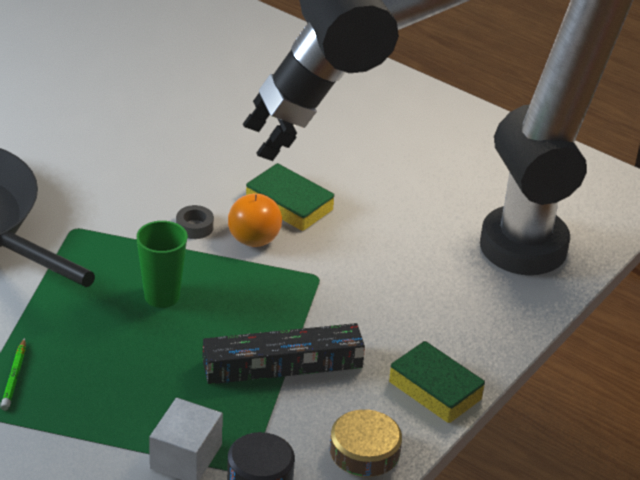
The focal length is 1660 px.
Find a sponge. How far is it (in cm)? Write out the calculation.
Position in the image: (293, 195)
Endpoints: (255, 177), (324, 215)
Size in the image = √((324 - 255)² + (215 - 177)²) = 79 px
Actual size ≈ 11.4 cm
Depth = focal length · actual size / size in the image = 1660 · 11.4 / 79 = 239.5 cm
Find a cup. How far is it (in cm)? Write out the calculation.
Position in the image: (161, 261)
Endpoints: (152, 305), (163, 221)
Size in the image = √((163 - 152)² + (305 - 221)²) = 85 px
Actual size ≈ 11.2 cm
Depth = focal length · actual size / size in the image = 1660 · 11.2 / 85 = 218.7 cm
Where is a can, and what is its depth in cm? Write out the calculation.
Position in the image: (365, 443)
Endpoints: (330, 443), (401, 443)
Size in the image = 401 - 330 = 71 px
Actual size ≈ 8.4 cm
Depth = focal length · actual size / size in the image = 1660 · 8.4 / 71 = 196.4 cm
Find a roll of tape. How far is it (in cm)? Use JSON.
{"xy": [196, 215], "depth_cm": 230.8}
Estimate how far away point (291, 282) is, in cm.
222.1
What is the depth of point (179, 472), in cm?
192.8
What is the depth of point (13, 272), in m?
2.205
